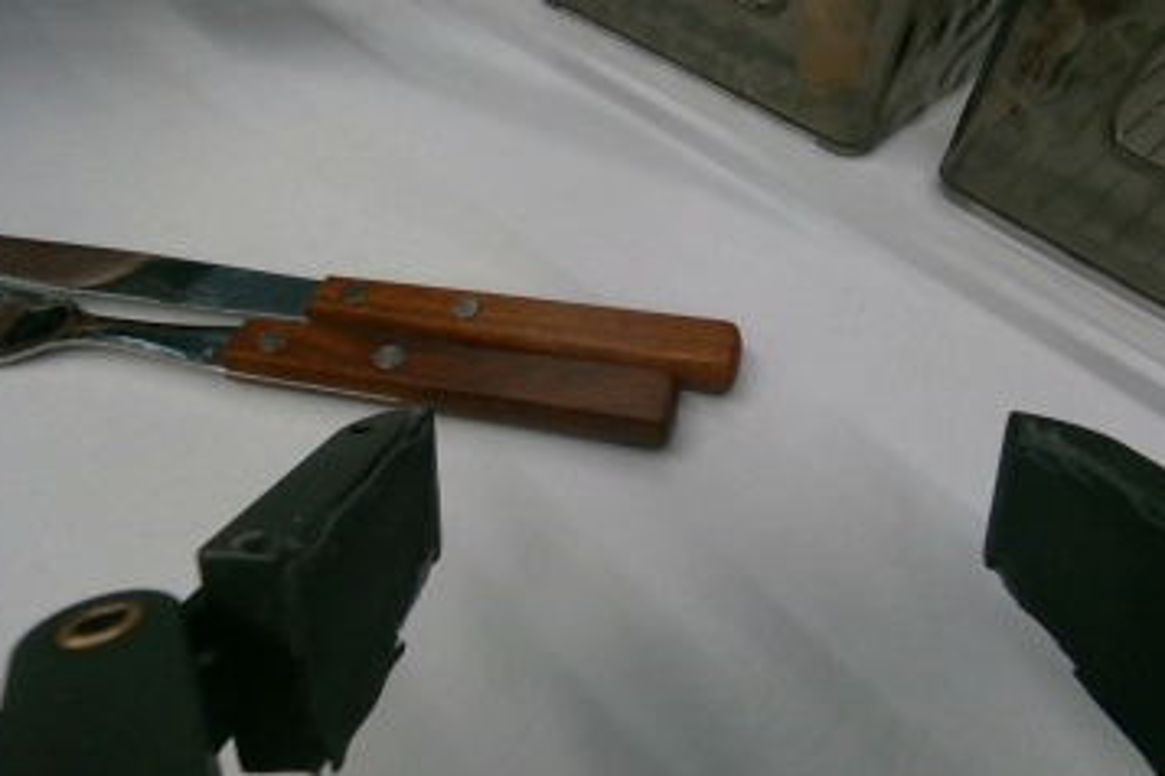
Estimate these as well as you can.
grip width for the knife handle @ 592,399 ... 0.014m
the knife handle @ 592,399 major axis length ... 0.097m
